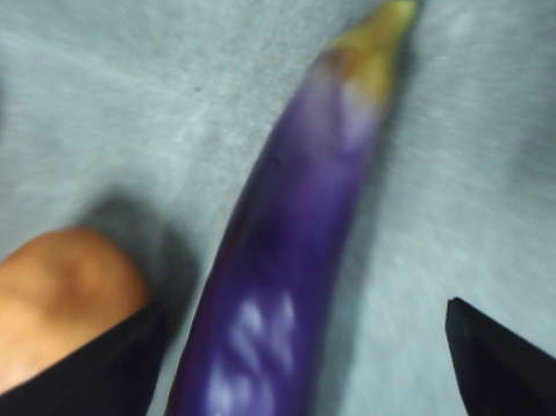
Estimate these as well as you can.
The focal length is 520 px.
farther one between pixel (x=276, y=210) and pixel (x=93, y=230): Pixel (x=93, y=230).
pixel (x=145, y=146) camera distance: 191 millimetres.
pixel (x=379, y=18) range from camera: 155 millimetres.
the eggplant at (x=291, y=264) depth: 145 millimetres.
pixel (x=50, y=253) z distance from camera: 166 millimetres.
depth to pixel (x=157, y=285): 198 millimetres.
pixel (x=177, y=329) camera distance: 198 millimetres.
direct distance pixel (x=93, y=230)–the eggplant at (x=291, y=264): 93 millimetres.
